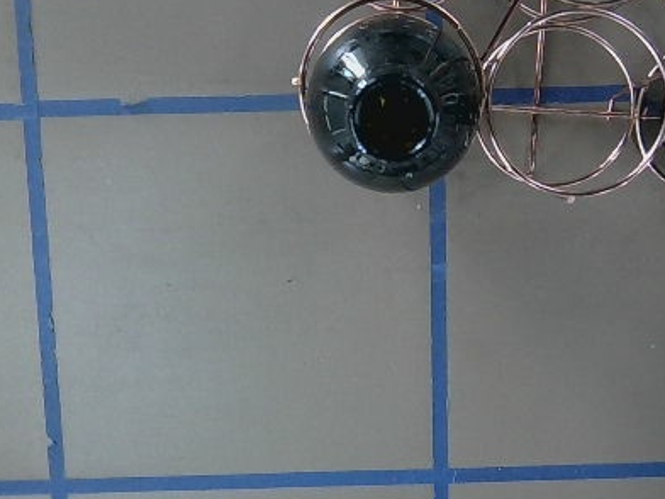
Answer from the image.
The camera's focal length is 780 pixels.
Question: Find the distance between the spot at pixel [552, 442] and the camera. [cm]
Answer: 49.7 cm

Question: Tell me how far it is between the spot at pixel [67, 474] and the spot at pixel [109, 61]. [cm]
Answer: 26.3 cm

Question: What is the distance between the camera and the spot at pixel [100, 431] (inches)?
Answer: 20.5 in

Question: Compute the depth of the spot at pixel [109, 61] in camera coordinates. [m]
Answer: 0.482 m

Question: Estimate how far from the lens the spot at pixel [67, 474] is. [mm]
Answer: 528 mm

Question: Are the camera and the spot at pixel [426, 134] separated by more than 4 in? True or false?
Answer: true

